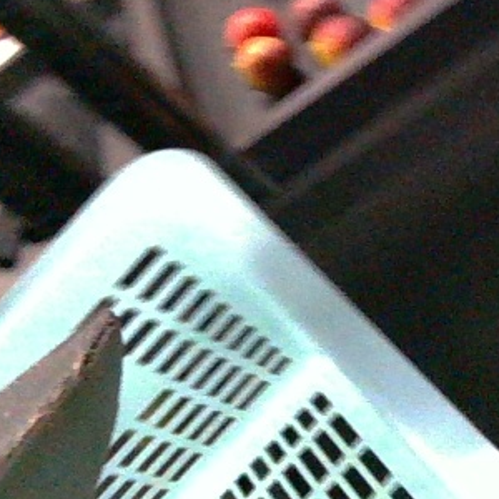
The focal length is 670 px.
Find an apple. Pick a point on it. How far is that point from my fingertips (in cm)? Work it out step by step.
Where the fingertips would meet: pixel (371, 339), depth ≈ 10.0 cm
Apple: pixel (343, 32), depth ≈ 84.2 cm
Ahead = object depth − fingertip depth = 84.2 − 10.0 = 74.2 cm
Right of the fingertips ≈ 2.2 cm
Down from the fingertips ≈ -22.4 cm
Total distance = √(ahead² + right² + down²) = √(74.2² + 2.2² + (-22.4)²) = 77.5 cm
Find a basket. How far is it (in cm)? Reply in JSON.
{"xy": [283, 449], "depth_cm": 41.6}
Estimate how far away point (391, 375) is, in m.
0.213
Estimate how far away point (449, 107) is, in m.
0.741
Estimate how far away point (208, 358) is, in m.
0.368
